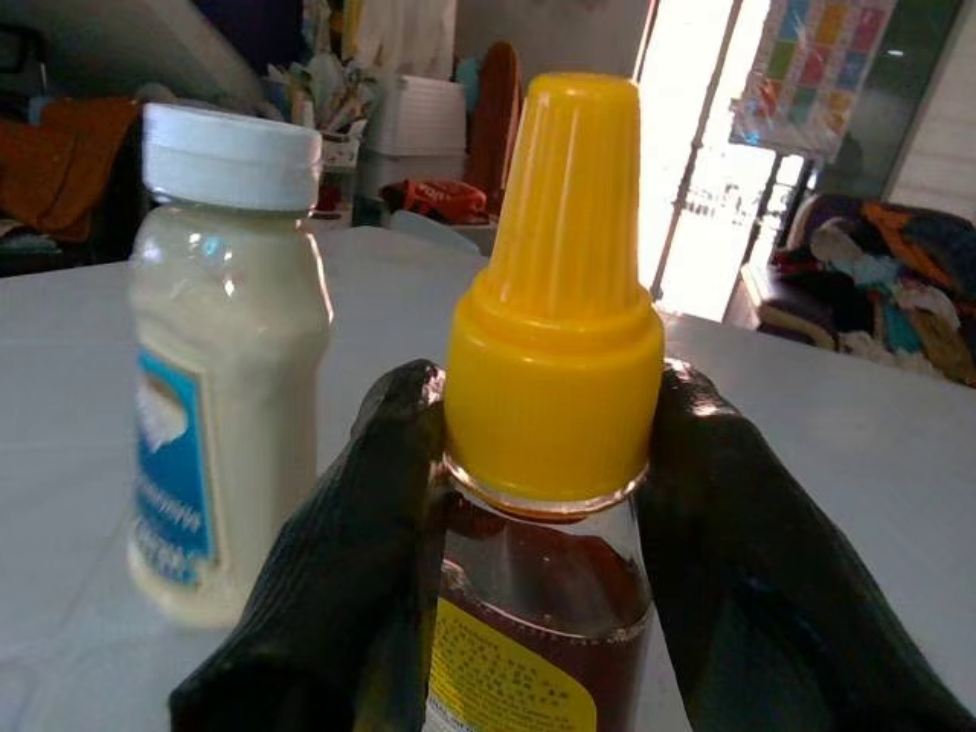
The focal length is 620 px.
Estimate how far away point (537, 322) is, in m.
0.069
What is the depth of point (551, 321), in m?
0.069
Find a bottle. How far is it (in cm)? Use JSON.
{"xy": [232, 308], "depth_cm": 14.4}
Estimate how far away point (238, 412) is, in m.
0.149
